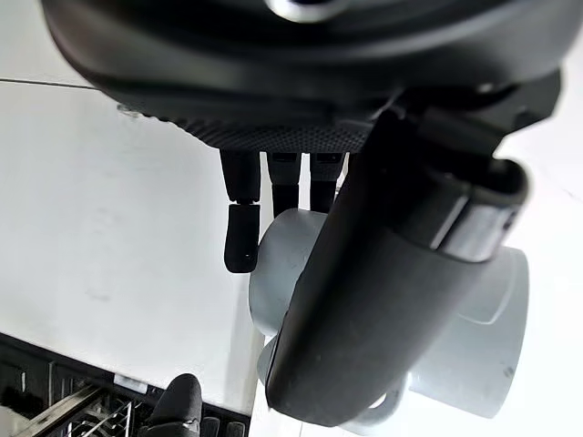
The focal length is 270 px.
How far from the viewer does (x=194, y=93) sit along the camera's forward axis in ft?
0.16

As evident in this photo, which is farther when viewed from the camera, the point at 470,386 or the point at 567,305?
the point at 567,305

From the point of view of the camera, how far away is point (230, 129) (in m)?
0.08

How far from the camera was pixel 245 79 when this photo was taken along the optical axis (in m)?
0.04

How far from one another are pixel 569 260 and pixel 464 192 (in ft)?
1.60

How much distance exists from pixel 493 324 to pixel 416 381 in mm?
37

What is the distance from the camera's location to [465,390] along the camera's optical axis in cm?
10.2

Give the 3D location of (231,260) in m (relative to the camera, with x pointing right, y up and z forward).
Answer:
(-0.036, -0.014, 0.132)

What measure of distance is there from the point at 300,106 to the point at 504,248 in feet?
0.36

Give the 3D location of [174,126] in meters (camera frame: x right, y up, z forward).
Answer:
(-0.181, 0.147, 0.376)

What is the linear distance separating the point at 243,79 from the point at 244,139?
4.2cm

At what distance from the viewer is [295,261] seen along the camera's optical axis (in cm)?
13.0

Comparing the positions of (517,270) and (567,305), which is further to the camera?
(567,305)

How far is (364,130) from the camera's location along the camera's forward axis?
0.246 feet

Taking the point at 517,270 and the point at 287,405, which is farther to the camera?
the point at 517,270

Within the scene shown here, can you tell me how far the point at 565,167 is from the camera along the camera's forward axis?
1.201ft

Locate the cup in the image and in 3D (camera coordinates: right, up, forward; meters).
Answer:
(473, 337), at (0.061, -0.038, 0.098)

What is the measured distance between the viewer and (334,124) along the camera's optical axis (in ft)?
0.19
